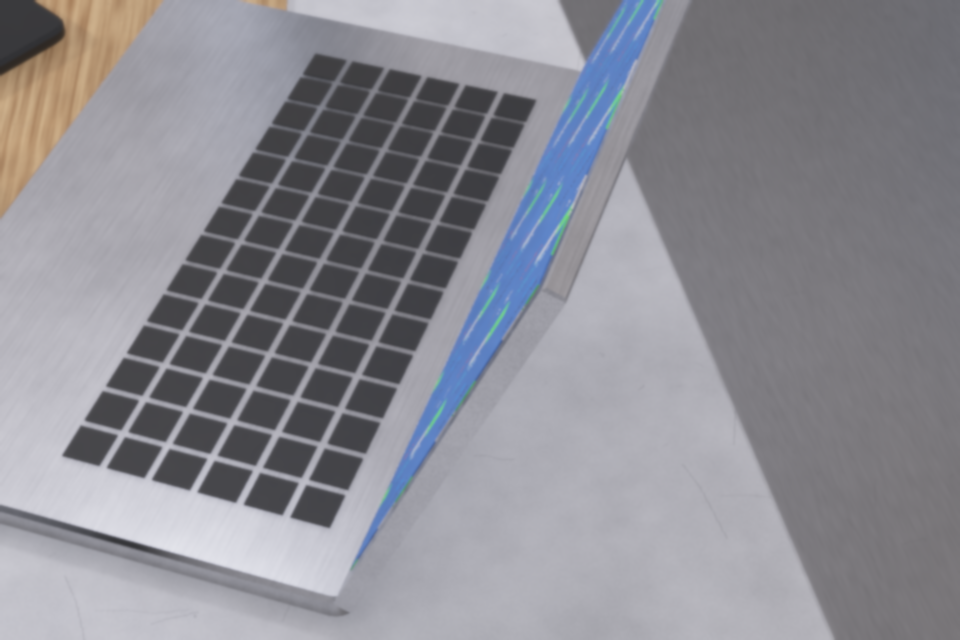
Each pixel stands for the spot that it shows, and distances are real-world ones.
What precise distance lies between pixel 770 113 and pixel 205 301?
1.46m

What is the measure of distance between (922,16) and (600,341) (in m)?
1.62

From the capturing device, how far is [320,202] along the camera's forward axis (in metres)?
0.81

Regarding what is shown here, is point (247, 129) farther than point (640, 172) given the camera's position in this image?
No

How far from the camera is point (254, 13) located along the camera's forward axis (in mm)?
907

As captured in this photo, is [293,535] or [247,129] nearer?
[293,535]

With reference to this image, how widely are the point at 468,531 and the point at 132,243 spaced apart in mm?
205

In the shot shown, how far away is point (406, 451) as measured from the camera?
693 mm

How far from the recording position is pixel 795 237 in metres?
1.99

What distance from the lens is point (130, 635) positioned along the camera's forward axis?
671 millimetres

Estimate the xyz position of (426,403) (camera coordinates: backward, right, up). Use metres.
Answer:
(-0.730, -0.021, -0.033)

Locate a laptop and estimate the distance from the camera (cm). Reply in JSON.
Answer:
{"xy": [293, 283], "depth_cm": 77.5}

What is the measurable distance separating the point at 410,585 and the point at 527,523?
0.173 ft

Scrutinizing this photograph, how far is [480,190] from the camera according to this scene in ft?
2.68

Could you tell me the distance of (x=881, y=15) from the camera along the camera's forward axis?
7.442 feet

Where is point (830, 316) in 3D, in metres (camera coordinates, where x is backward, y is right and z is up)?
(-1.911, 0.364, 0.004)

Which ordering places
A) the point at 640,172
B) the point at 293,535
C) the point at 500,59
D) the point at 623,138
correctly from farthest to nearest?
the point at 640,172
the point at 500,59
the point at 293,535
the point at 623,138

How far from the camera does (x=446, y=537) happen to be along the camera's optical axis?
2.302ft
